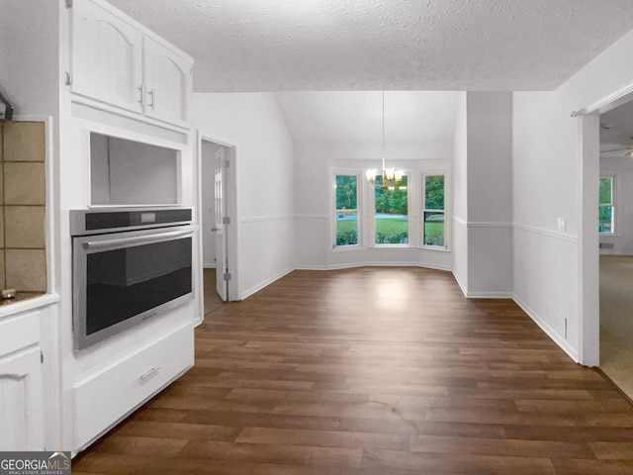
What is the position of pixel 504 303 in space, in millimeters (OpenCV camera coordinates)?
(2354, 822, 6391)

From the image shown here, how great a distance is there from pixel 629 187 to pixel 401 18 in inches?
461

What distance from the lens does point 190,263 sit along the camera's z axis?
143 inches

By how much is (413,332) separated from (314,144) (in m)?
5.53

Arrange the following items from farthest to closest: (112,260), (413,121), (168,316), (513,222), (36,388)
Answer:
(413,121), (513,222), (168,316), (112,260), (36,388)

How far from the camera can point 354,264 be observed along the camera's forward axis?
1021cm

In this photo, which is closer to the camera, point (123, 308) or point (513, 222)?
point (123, 308)

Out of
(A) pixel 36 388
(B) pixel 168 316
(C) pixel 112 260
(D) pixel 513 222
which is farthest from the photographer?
(D) pixel 513 222

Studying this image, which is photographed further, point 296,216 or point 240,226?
point 296,216

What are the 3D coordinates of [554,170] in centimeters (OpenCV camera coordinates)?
(218, -61, 468)

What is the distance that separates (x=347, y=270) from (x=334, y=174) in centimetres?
193

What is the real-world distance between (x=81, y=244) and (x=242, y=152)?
454 cm

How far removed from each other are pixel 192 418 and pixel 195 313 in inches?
96.5

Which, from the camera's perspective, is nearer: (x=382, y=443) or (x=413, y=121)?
(x=382, y=443)

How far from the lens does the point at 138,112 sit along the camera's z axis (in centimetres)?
298

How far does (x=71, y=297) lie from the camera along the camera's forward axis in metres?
2.44

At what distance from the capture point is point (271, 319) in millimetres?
5664

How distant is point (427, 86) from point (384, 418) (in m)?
2.90

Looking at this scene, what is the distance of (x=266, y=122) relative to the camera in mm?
7945

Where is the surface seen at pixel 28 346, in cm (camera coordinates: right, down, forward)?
(-124, 47, 221)

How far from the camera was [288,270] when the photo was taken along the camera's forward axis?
9.34m

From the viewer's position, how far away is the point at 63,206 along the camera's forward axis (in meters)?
2.39

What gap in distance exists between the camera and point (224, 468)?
7.99 ft
